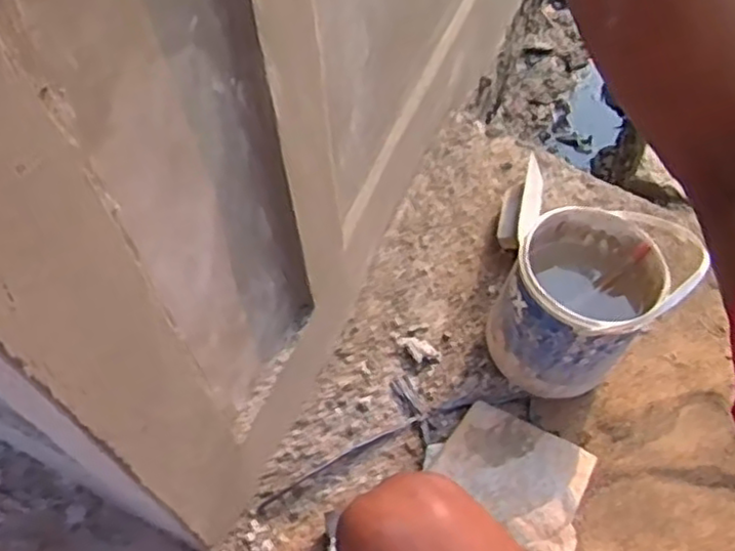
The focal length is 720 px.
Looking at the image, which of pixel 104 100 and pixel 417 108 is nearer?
pixel 104 100

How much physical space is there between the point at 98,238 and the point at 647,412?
2.344ft

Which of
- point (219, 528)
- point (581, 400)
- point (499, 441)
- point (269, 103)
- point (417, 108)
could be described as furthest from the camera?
point (417, 108)

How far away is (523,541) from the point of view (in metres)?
0.77

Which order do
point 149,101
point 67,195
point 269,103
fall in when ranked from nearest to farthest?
1. point 67,195
2. point 149,101
3. point 269,103

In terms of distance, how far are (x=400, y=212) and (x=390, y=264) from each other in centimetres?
8.8

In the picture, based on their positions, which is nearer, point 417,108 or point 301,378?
point 301,378

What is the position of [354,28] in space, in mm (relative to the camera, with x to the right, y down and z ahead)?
(-13, -246, 717)

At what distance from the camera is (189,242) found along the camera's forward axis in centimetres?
54.0

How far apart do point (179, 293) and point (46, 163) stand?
0.21 m

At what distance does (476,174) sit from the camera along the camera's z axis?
3.619 feet

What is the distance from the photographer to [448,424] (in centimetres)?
89.4

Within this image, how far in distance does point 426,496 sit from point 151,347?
21.9cm

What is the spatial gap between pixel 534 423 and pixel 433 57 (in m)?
0.51

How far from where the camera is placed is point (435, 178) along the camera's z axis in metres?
1.10

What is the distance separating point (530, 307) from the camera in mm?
827

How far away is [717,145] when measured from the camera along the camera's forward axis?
30.9 centimetres

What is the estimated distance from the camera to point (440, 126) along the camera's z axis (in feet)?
3.68

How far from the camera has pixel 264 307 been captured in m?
0.72

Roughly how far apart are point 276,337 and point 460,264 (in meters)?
0.35

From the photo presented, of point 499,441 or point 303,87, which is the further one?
point 499,441

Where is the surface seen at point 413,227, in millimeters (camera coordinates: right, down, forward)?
(68, -70, 1056)

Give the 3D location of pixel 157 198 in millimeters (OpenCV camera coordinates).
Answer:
(-138, -51, 484)
